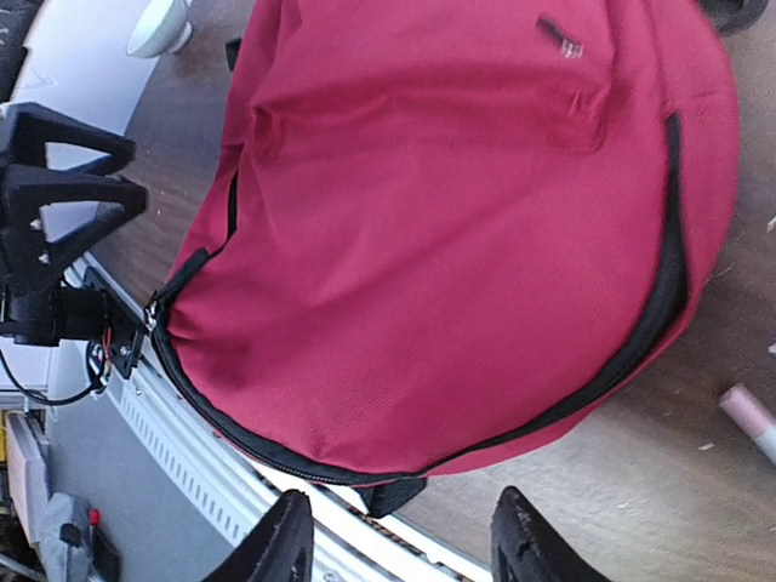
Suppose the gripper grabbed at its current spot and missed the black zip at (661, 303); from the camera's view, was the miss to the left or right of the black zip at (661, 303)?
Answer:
Left
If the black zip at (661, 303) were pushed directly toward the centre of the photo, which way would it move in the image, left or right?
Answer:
Left
